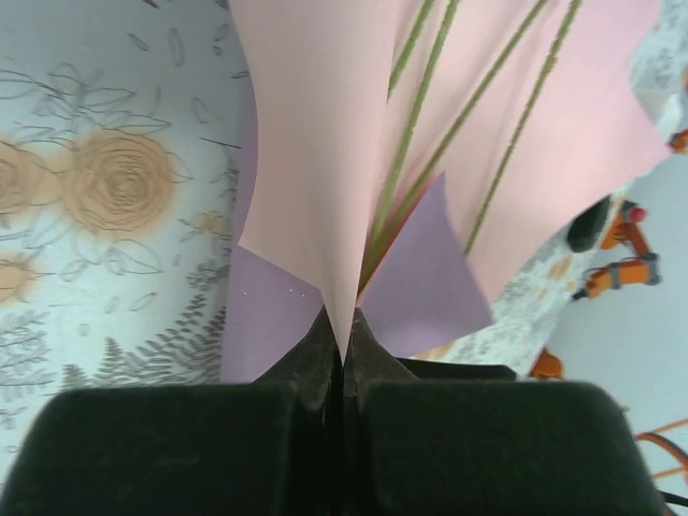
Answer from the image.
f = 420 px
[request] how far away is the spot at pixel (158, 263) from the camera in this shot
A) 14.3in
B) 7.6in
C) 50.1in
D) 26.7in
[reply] B)
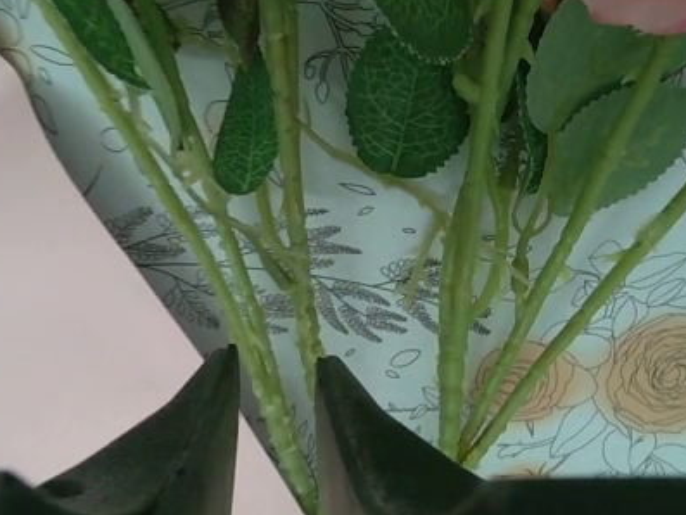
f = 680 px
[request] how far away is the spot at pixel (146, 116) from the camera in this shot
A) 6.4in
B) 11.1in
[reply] A)
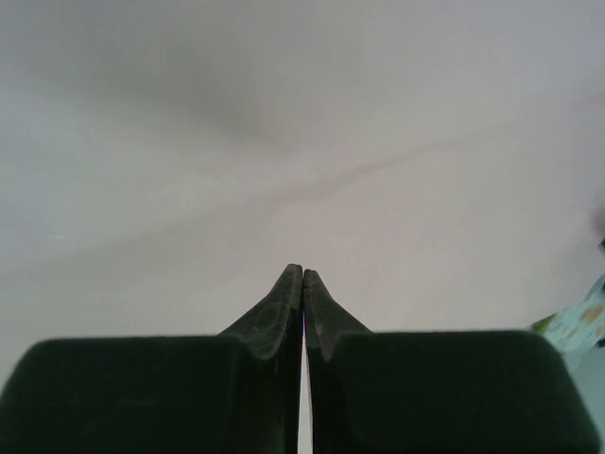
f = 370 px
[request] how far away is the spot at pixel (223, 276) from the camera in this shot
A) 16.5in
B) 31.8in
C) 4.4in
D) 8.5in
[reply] D)
